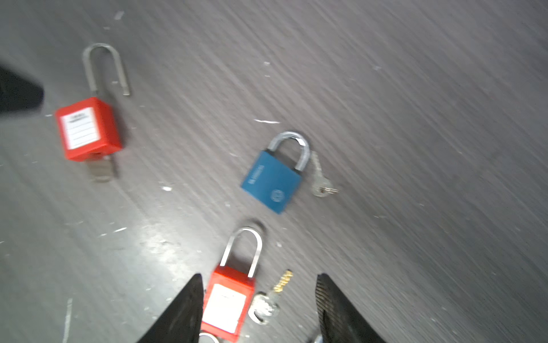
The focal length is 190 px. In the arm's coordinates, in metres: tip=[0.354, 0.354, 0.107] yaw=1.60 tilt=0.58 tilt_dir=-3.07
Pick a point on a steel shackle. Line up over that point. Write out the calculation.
Steel shackle: pixel (250, 229)
Where the gripper would land: (261, 242)
Error right in the image ≈ -0.011 m
Error up in the image ≈ 0.011 m
Image right, in the arm's axes = (cos(yaw), sin(yaw)) = (cos(1.60), sin(1.60)) = (-0.029, 1.000)
Image up, in the arm's axes = (-sin(yaw), cos(yaw)) = (-1.000, -0.029)
Move = error right × image right + error up × image up = -0.011 × (-0.029, 1.000) + 0.011 × (-1.000, -0.029) = (-0.011, -0.011) m
Target = tip + move = (0.354, 0.354) + (-0.011, -0.011) = (0.343, 0.343) m
Length of the move = √((-0.011)² + (-0.011)²) = 0.016 m
Already lined up (within 0.02 m)? 0.016 < 0.02, so yes
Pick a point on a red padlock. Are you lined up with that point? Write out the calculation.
Red padlock: pixel (231, 287)
Where the gripper would land: (261, 242)
Error right in the image ≈ -0.026 m
Error up in the image ≈ -0.032 m
Image right, in the arm's axes = (cos(yaw), sin(yaw)) = (cos(1.60), sin(1.60)) = (-0.029, 1.000)
Image up, in the arm's axes = (-sin(yaw), cos(yaw)) = (-1.000, -0.029)
Move = error right × image right + error up × image up = -0.026 × (-0.029, 1.000) + (-0.032) × (-1.000, -0.029) = (0.033, -0.025) m
Target = tip + move = (0.354, 0.354) + (0.033, -0.025) = (0.387, 0.329) m
Length of the move = √(0.033² + (-0.025)²) = 0.041 m
Lined up (within 0.02 m)? 0.041 ≥ 0.02, so no
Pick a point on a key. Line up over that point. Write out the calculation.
Key: pixel (263, 311)
Where the gripper would land: (261, 242)
Error right in the image ≈ 0.002 m
Error up in the image ≈ -0.061 m
Image right, in the arm's axes = (cos(yaw), sin(yaw)) = (cos(1.60), sin(1.60)) = (-0.029, 1.000)
Image up, in the arm's axes = (-sin(yaw), cos(yaw)) = (-1.000, -0.029)
Move = error right × image right + error up × image up = 0.002 × (-0.029, 1.000) + (-0.061) × (-1.000, -0.029) = (0.061, 0.004) m
Target = tip + move = (0.354, 0.354) + (0.061, 0.004) = (0.415, 0.358) m
Length of the move = √(0.061² + 0.004²) = 0.061 m
Already lined up (within 0.02 m)? 0.061 ≥ 0.02, so no
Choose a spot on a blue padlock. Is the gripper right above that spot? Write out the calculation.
Blue padlock: pixel (271, 182)
Where the gripper would land: (261, 242)
Error right in the image ≈ 0.008 m
Error up in the image ≈ 0.051 m
Image right, in the arm's axes = (cos(yaw), sin(yaw)) = (cos(1.60), sin(1.60)) = (-0.029, 1.000)
Image up, in the arm's axes = (-sin(yaw), cos(yaw)) = (-1.000, -0.029)
Move = error right × image right + error up × image up = 0.008 × (-0.029, 1.000) + 0.051 × (-1.000, -0.029) = (-0.051, 0.007) m
Target = tip + move = (0.354, 0.354) + (-0.051, 0.007) = (0.303, 0.361) m
Length of the move = √((-0.051)² + 0.007²) = 0.051 m
Lined up (within 0.02 m)? 0.051 ≥ 0.02, so no
